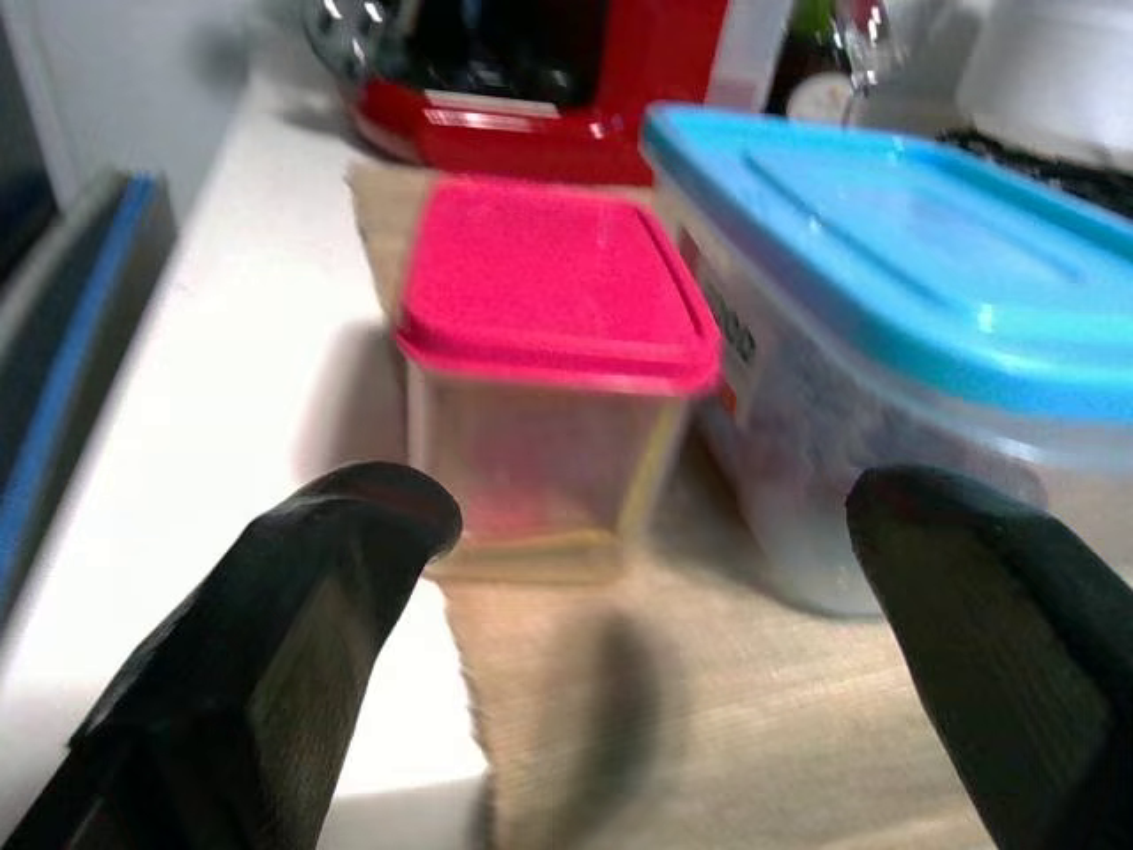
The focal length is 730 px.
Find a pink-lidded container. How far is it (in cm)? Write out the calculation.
Position in the image: (560, 337)
Edge pixels: (409, 375), (713, 388)
Apparent size = sqrt((713 - 409)^2 + (388 - 375)^2) = 304 px
True size ≈ 5.9 cm
Distance from the camera = focal length * true size / apparent size = 730 * 5.9 / 304 = 14.2 cm
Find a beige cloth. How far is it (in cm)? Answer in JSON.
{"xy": [662, 709], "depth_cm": 15.5}
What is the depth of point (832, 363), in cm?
14.4
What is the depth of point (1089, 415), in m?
0.122
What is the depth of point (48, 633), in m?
0.146
